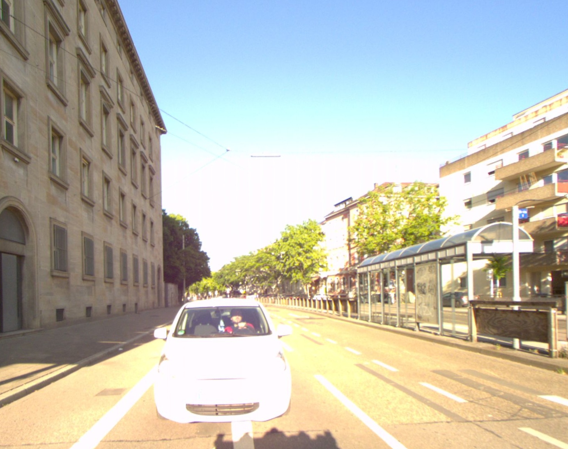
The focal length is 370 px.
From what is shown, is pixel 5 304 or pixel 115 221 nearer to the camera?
pixel 5 304

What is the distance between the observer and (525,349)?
380 inches

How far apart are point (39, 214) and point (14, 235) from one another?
1.56 m

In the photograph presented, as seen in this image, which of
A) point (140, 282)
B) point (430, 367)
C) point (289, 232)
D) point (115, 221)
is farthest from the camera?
point (289, 232)

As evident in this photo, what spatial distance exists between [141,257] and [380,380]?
27024 mm

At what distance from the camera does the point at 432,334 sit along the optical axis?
12.7m

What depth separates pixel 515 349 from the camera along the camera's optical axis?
340 inches

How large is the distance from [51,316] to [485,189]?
41.5m

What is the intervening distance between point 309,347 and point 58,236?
38.9 ft

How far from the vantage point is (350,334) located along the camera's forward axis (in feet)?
46.0

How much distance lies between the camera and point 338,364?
823 cm

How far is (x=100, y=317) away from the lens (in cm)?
1911

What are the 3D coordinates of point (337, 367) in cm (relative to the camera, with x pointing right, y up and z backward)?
(112, -309, -789)

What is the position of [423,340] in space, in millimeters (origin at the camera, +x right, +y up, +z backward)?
(3963, -3433, -11188)

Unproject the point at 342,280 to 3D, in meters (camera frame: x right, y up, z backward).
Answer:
(9.63, -9.97, -66.61)

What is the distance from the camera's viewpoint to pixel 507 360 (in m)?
8.10

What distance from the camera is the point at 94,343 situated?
36.9ft

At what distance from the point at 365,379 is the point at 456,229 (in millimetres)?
41940

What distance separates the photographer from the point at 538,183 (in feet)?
123

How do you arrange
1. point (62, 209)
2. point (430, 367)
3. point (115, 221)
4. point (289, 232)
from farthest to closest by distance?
point (289, 232) > point (115, 221) > point (62, 209) > point (430, 367)

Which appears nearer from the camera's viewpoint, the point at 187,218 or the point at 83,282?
the point at 83,282

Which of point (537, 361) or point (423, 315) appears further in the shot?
point (423, 315)

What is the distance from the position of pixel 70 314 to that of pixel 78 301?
1.09m
